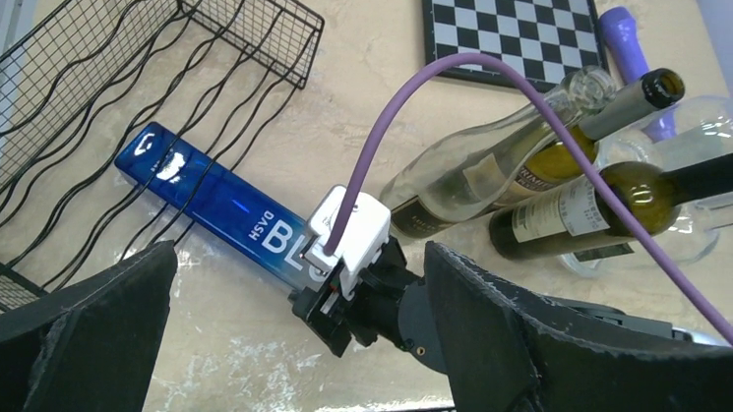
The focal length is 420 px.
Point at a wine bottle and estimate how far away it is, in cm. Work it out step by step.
Position in the image: (213, 202)
Edges: (210, 230), (242, 180)
Size in the image = sqrt((242 - 210)^2 + (230 - 180)^2) = 59 px
Real size ≈ 5.6 cm
Depth = focal length * real size / size in the image = 420 * 5.6 / 59 = 39.9 cm
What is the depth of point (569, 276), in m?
0.562
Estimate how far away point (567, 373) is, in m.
0.065
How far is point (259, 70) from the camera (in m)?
0.558
